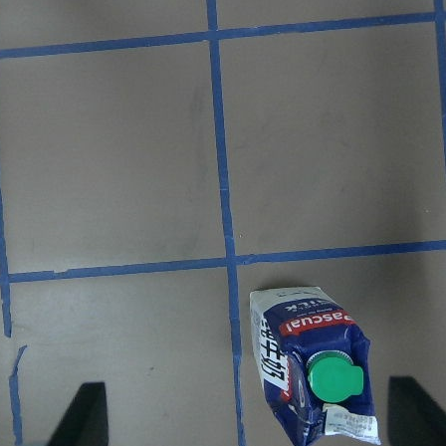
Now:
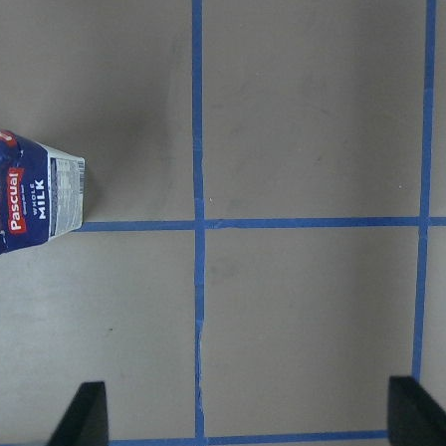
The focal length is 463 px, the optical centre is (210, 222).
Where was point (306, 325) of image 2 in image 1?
hidden
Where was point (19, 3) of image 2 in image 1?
[53, 70]
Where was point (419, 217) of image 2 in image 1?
out of view
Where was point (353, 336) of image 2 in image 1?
[394, 365]
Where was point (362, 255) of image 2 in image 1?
[395, 281]
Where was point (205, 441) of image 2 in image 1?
out of view
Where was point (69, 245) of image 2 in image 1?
[108, 288]
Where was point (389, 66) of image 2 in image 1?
[405, 95]
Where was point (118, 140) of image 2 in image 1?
[150, 187]
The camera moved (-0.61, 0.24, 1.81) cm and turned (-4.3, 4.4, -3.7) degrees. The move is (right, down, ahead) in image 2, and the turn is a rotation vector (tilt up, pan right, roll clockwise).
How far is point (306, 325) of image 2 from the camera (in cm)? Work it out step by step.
Same point in image 1: hidden, so can't triangulate
Depth by eye: about 49.5 cm
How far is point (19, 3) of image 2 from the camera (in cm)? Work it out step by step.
Same point in image 1: (53, 70)
Lens distortion: small
Without the rotation = (53, 70) rotated by (4.3, -4.4, 3.7) degrees = (19, 14)
Parallax in y = 14 - 3 = 11 px
Pixels from centre = 14 - 222 = -208 px
Depth = (focal length * move down - pixels from centre * move ahead) / parallax = (463 * 0.24 - (-208) * 1.81) / 11 = (111.12 - (-376.48)) / 11 = 487.6 / 11 = 44.3 cm
